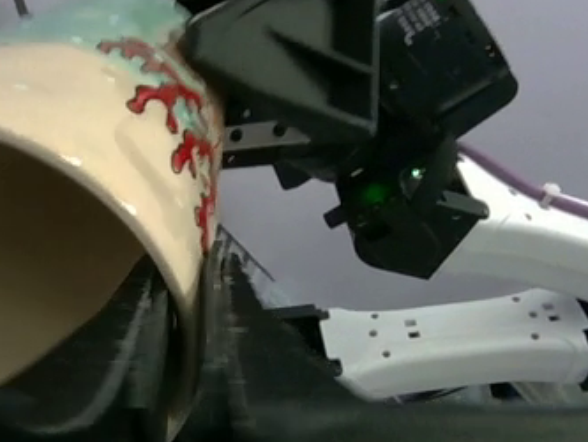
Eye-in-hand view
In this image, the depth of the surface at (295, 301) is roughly 87.1 cm.
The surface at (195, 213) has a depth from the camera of 13.9 cm.
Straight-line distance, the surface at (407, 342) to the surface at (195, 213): 40.1 cm.
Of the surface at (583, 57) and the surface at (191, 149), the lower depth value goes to the surface at (191, 149).
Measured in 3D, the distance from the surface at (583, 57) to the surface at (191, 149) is 66.2 cm.
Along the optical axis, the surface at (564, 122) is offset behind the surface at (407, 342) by 22.9 cm.
